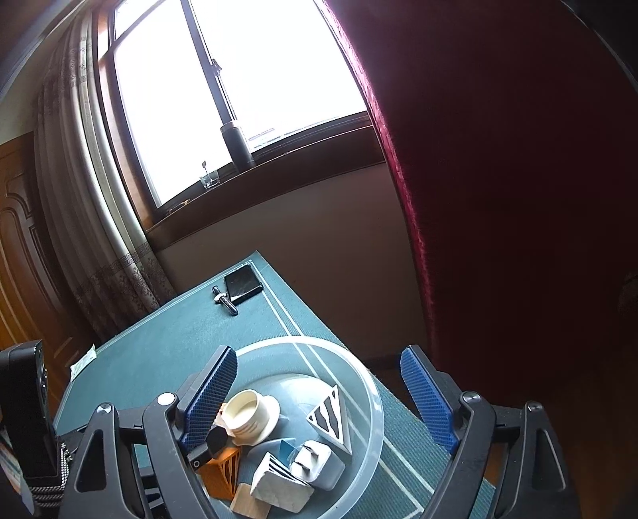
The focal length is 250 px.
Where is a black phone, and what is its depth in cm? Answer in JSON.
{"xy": [242, 283], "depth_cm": 51.7}
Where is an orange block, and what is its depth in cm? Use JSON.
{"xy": [220, 472], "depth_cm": 14.8}
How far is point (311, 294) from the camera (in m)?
0.875
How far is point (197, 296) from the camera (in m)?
0.575
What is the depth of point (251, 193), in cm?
72.5
